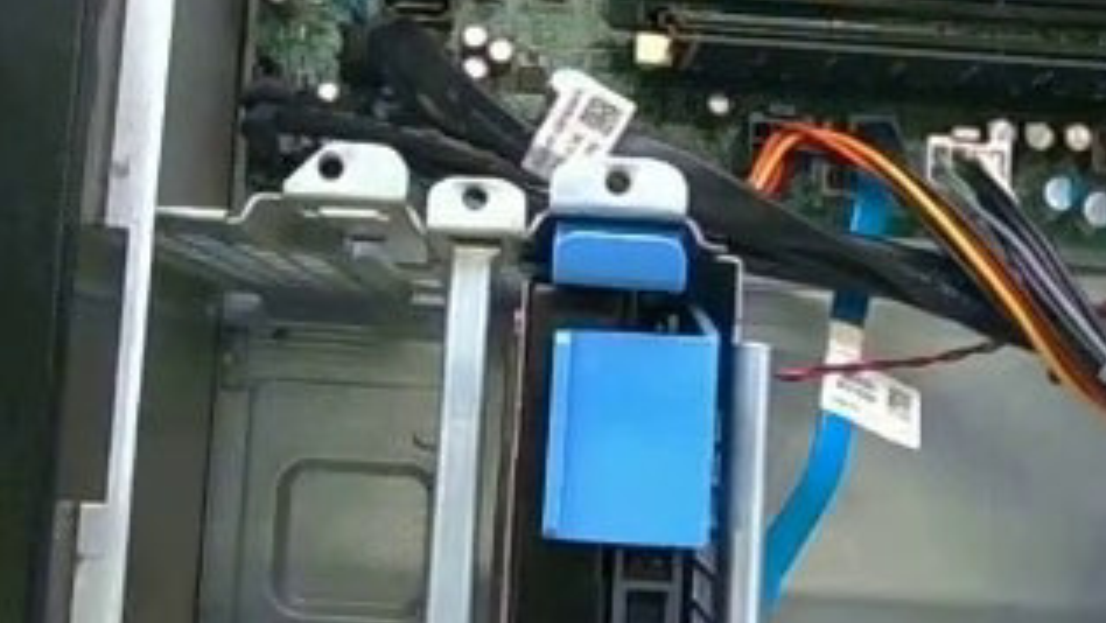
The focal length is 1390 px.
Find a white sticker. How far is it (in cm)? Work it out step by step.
Location: (589, 113)
Opposite edges: (556, 168), (598, 84)
Span in the image = √((598 − 556)² + (168 − 84)²) = 94 px
True span ≈ 1.8 cm
Depth = focal length × true span / span in the image = 1390 × 1.8 / 94 = 26.6 cm
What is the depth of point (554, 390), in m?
0.17
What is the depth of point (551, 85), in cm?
31.7
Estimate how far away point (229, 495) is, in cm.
32.1
